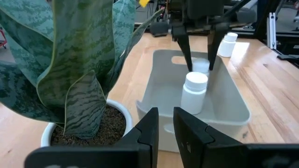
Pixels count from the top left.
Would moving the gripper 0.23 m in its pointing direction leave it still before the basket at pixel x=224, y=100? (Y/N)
N
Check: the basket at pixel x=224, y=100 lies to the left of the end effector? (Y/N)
N
